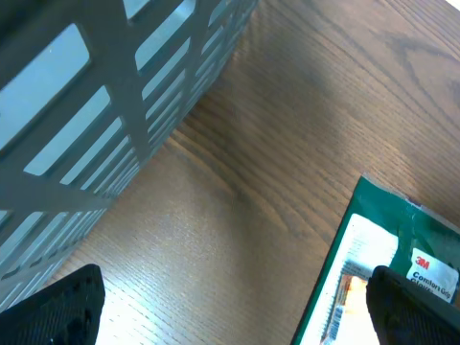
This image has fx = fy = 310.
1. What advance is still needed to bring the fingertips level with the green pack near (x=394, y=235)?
17.5 cm
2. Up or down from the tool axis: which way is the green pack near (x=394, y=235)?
down
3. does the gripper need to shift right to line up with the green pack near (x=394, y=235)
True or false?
true
